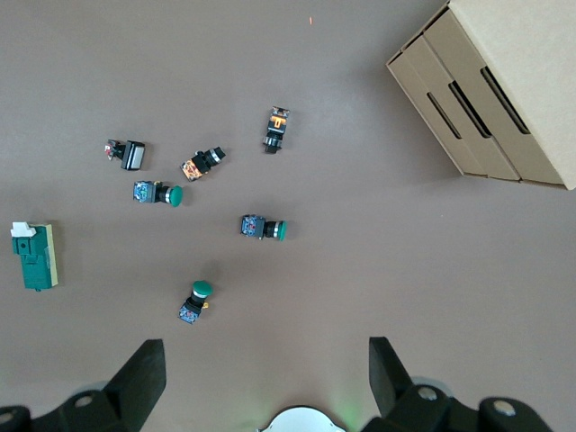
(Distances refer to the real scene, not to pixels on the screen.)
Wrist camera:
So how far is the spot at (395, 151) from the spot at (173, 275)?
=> around 47.7 cm
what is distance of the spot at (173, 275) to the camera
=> around 67.1 cm
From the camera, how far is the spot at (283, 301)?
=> around 67.9 cm
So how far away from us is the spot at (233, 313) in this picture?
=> around 68.5 cm
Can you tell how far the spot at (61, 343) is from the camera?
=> around 70.1 cm
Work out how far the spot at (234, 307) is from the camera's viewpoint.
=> around 68.2 cm
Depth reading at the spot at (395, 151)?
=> around 62.3 cm
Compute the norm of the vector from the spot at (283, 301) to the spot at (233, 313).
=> around 10.1 cm
